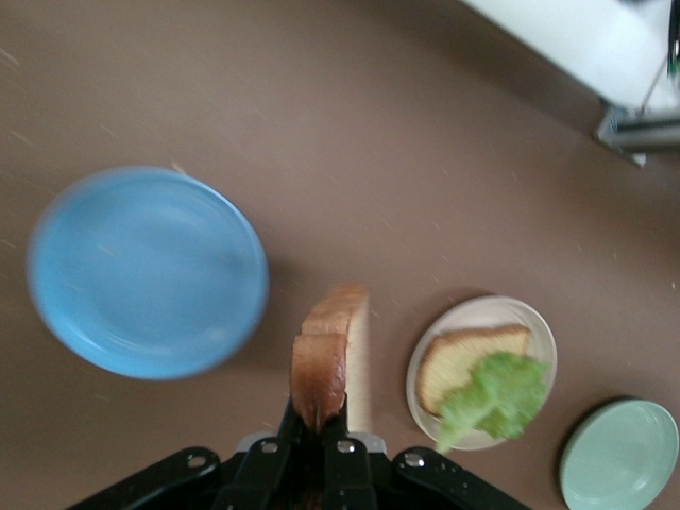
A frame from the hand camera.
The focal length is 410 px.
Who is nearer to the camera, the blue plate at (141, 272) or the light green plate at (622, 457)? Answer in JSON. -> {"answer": "blue plate"}
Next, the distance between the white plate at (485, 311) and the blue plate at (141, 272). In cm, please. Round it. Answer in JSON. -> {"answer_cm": 39}
